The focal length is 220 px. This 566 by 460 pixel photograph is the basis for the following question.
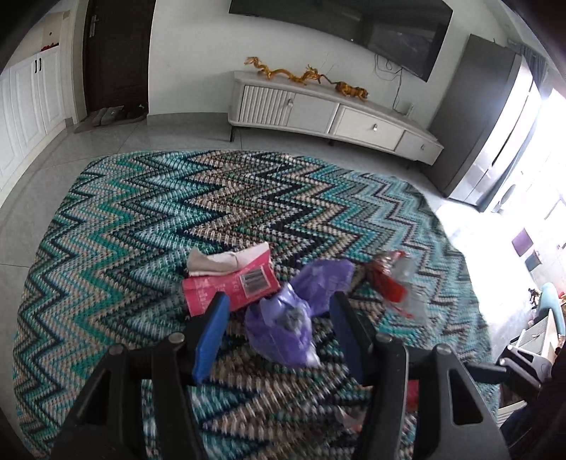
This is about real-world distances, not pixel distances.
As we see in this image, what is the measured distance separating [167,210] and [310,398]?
0.705 feet

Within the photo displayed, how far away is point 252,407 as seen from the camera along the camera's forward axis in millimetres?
116

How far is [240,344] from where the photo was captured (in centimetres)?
14.4

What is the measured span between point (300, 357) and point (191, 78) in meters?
1.558

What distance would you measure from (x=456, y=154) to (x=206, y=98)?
209.9cm

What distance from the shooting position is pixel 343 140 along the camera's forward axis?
1357 mm

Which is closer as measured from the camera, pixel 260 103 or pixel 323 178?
pixel 323 178

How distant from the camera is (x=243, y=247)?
19.6 centimetres

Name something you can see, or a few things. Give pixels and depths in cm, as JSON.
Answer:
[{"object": "purple bag", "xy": [283, 318], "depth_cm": 12.0}]

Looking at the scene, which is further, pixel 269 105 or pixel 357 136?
pixel 357 136

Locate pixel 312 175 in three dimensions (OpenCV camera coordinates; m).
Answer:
(0.045, -0.087, 0.293)

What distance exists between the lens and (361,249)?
0.755ft

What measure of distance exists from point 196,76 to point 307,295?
1.510 m

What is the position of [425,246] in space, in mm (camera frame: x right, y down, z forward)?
(209, 11, 261)

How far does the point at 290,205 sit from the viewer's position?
0.803 ft

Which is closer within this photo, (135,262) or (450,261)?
(135,262)

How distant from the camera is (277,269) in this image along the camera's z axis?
191 millimetres

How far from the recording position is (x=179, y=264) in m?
0.171
